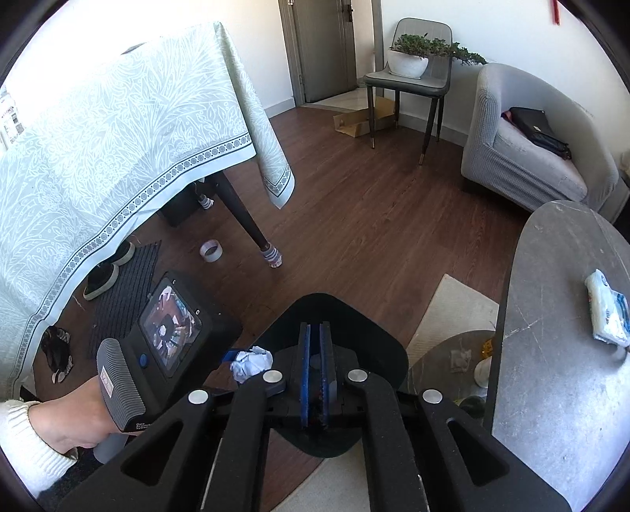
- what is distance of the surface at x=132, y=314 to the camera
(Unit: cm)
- 74.0 cm
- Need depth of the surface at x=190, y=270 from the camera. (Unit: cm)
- 84.1 cm
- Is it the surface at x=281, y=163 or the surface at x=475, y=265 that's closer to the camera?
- the surface at x=281, y=163
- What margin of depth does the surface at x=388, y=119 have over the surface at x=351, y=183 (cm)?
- 29.5 cm
